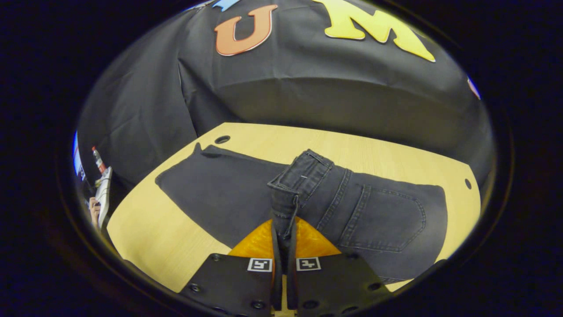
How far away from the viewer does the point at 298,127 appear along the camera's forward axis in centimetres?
49.3

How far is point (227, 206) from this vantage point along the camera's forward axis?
0.219 metres

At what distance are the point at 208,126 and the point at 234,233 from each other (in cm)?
72.1

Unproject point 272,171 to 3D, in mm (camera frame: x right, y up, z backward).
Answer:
(-21, -21, -281)

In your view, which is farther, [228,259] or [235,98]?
[235,98]

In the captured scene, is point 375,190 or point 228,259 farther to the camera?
point 375,190

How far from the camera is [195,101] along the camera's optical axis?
0.594 meters

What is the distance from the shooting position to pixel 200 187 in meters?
0.258

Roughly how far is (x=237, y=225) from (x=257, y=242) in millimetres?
115

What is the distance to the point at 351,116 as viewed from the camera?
1.240 feet

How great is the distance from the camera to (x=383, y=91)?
0.269 meters

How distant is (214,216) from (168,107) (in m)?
0.740

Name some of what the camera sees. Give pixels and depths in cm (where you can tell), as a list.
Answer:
- cuffs (198, 152): 38.4 cm
- jeans (220, 194): 24.2 cm
- worktop (150, 238)

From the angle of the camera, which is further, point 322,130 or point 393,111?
point 322,130

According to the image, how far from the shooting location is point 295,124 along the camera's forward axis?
0.488 m

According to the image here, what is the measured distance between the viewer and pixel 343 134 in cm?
41.8

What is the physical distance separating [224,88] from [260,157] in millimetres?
392

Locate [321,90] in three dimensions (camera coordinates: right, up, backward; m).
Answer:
(0.115, 0.241, -0.354)
